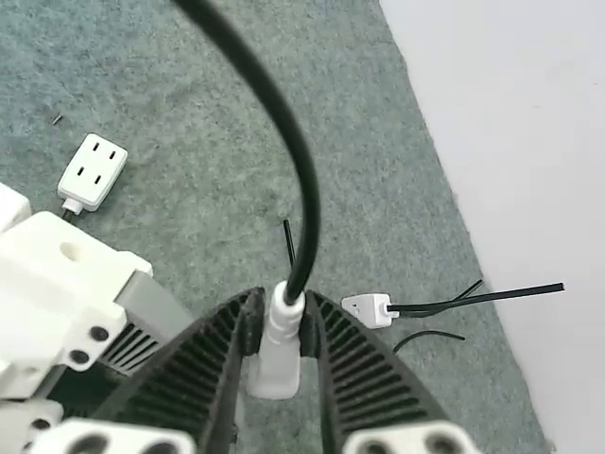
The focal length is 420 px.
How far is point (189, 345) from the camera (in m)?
0.096
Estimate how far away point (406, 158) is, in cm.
50.6
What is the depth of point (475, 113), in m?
0.492
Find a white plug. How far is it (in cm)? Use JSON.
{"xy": [275, 356], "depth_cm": 13.3}
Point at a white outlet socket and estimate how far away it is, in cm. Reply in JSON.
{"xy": [92, 170], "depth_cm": 30.1}
